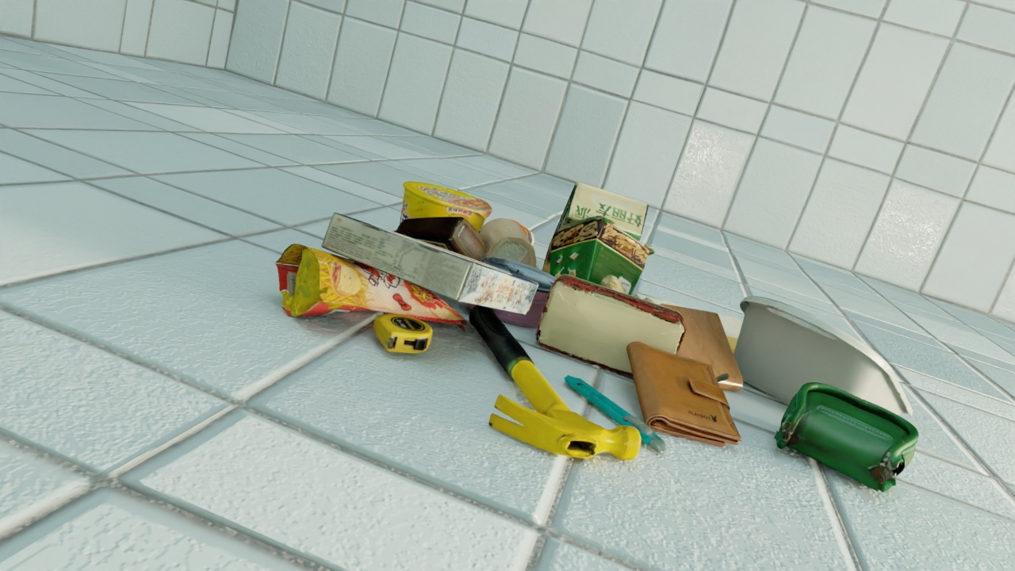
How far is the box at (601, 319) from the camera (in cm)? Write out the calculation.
Edge pixels: (544, 307), (677, 351)
True span ≈ 16.9 cm
Span in pixels = √((677 - 544)² + (351 - 307)²) = 140 px
Focal length ≈ 730 px
Depth = focal length · true span / span in pixels = 730 · 16.9 / 140 = 88.1 cm
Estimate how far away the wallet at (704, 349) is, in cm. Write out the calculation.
Edge pixels: (664, 304), (740, 389)
True span ≈ 14.9 cm
Span in pixels = √((740 - 664)² + (389 - 304)²) = 114 px
Depth = focal length · true span / span in pixels = 730 · 14.9 / 114 = 95.4 cm
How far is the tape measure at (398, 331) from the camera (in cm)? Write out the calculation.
Edge pixels: (373, 327), (432, 334)
True span ≈ 6.1 cm
Span in pixels = √((432 - 373)² + (334 - 327)²) = 59 px
Depth = focal length · true span / span in pixels = 730 · 6.1 / 59 = 75.5 cm
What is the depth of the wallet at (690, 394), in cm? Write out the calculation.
Edge pixels: (628, 345), (740, 440)
True span ≈ 16.0 cm
Span in pixels = √((740 - 628)² + (440 - 345)²) = 147 px
Depth = focal length · true span / span in pixels = 730 · 16.0 / 147 = 79.5 cm
